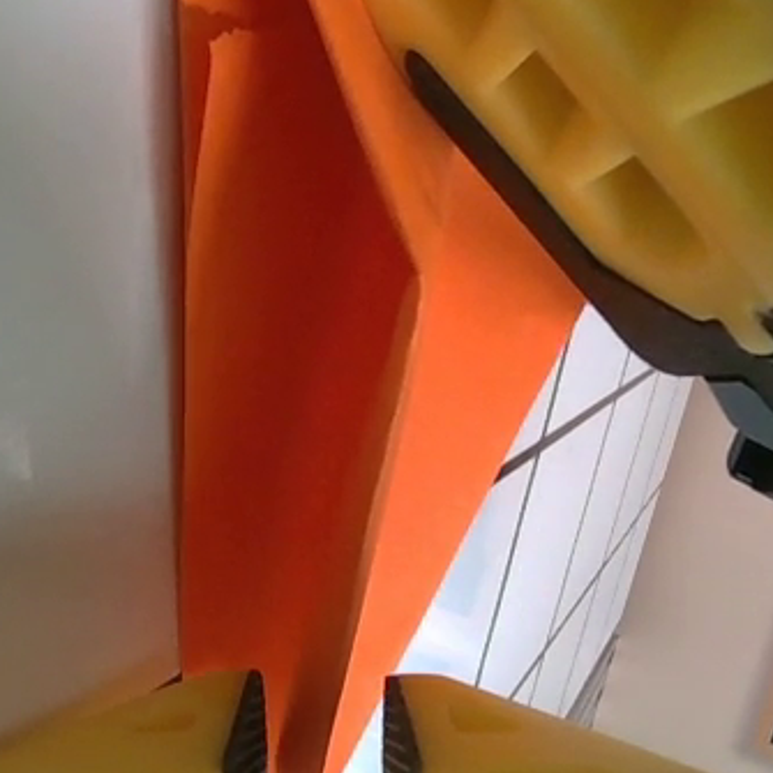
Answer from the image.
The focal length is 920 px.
Estimate the sideways and vertical offset of the orange paper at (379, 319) from the gripper's line of sight. Answer in a sentence.
The move is 0.6 centimeters to the right and 3.3 centimeters up.
The orange paper is how far from the camera? Tell me briefly.
10.3 centimeters, roughly.
